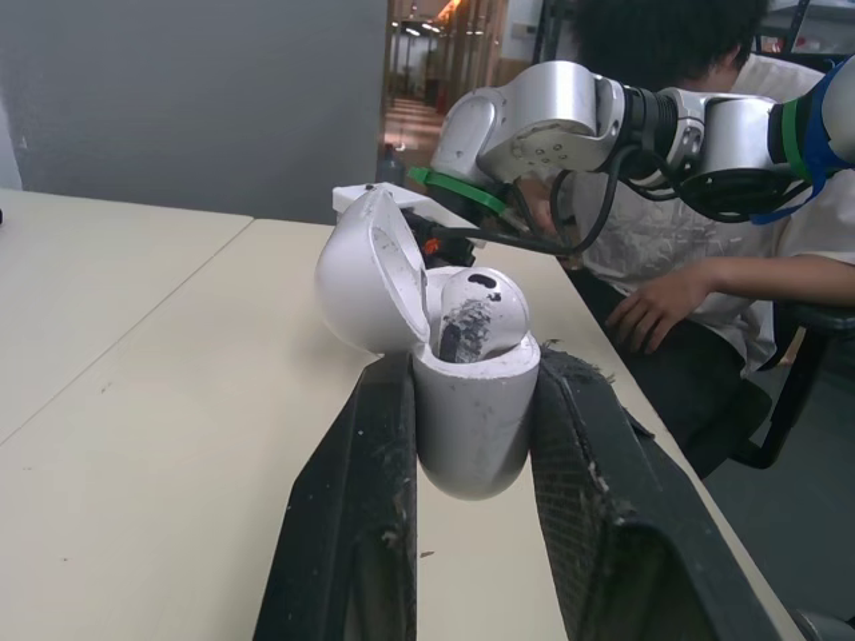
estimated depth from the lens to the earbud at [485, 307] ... 82 mm.
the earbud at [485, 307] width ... 13 mm.
